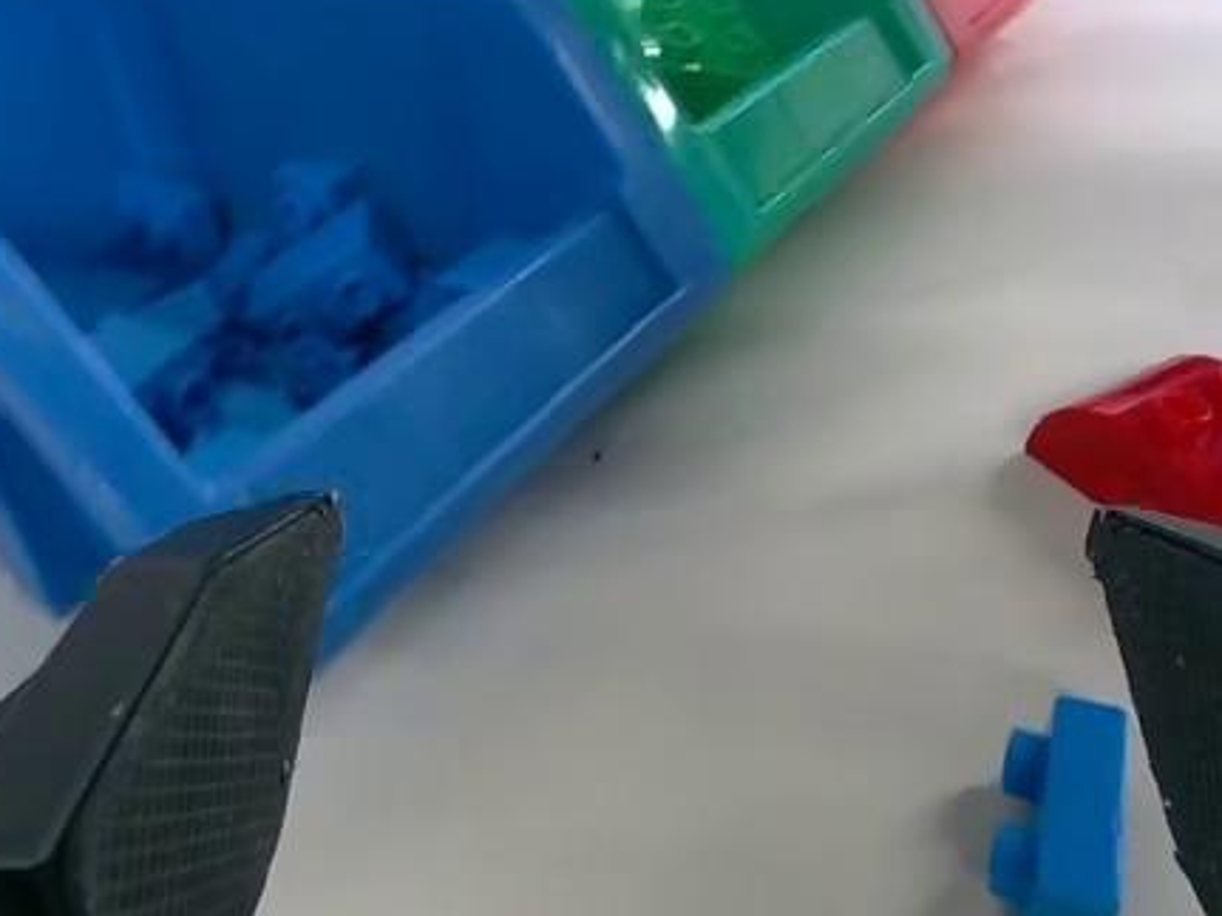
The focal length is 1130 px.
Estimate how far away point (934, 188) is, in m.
0.30
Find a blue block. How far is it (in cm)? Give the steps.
Pixel: (1061, 832)
Edge pixels: (999, 828), (1123, 837)
Span in pixels = √((1123 - 999)² + (837 - 828)²) = 124 px
Actual span ≈ 1.6 cm
Distance = focal length × actual span / span in pixels = 1130 × 1.6 / 124 = 14.6 cm
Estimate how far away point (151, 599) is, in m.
0.07
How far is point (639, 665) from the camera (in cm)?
18.4
